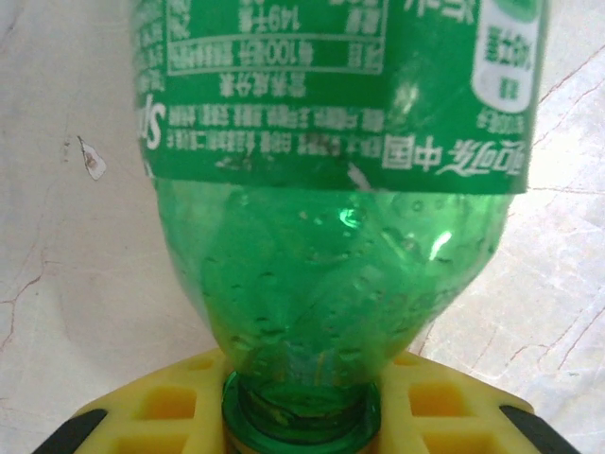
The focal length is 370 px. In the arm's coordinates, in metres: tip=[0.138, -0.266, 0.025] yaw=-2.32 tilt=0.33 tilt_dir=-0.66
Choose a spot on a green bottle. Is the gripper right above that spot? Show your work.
Green bottle: at (340, 285)
Where the gripper would land: (300, 368)
Error right in the image ≈ 0.008 m
Error up in the image ≈ 0.032 m
Image right, in the arm's axes = (cos(yaw), sin(yaw)) = (cos(-2.32), sin(-2.32)) = (-0.681, -0.732)
Image up, in the arm's axes = (-sin(yaw), cos(yaw)) = (0.732, -0.681)
Move = error right × image right + error up × image up = 0.008 × (-0.681, -0.732) + 0.032 × (0.732, -0.681) = (0.018, -0.028) m
Goal = tip + move = (0.138, -0.266) + (0.018, -0.028) = (0.156, -0.294) m
Distance to move = √(0.018² + (-0.028)²) = 0.033 m
Lined up (within 0.02 m)? 0.033 ≥ 0.02, so no
